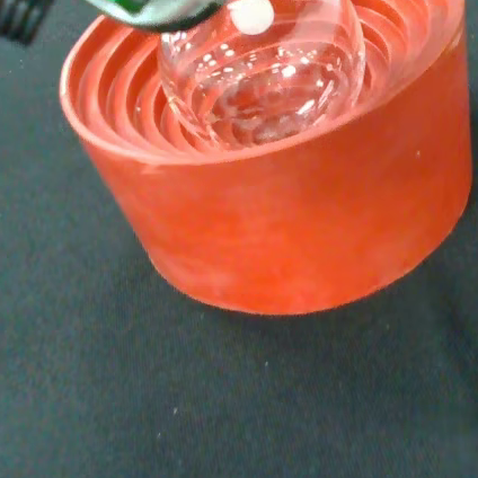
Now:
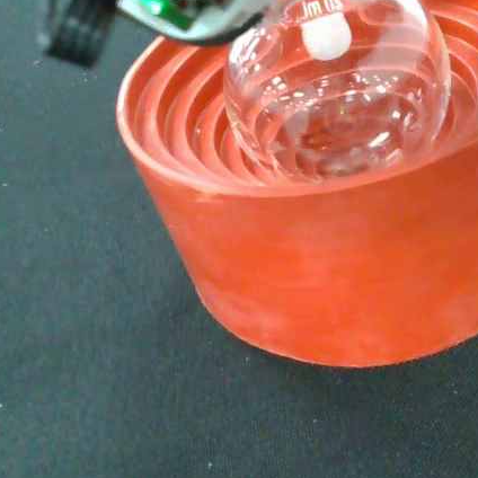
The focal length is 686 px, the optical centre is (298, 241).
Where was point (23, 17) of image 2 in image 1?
out of view
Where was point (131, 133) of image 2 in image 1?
[75, 114]
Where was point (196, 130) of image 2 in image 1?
[136, 108]
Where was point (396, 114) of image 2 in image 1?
[319, 83]
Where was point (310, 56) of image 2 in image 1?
[237, 33]
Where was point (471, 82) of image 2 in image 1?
[384, 49]
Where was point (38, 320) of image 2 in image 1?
[1, 299]
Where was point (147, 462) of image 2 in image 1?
[117, 415]
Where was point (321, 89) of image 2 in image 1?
[251, 63]
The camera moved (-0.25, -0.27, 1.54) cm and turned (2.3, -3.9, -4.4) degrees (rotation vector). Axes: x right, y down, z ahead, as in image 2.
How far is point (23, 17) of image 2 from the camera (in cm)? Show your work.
Match in image 1: out of view, so can't triangulate
Depth by eye ≈ 34.2 cm
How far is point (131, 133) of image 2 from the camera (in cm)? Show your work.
Match in image 1: (75, 114)
Lens distortion: small
With the camera's turn undone = (75, 114) rotated by (-2.3, 3.9, 4.4) degrees = (136, 130)
Disparity in x = 136 − 131 = 5 px, too small to triangulate
Depth by eye ≈ 14.0 cm
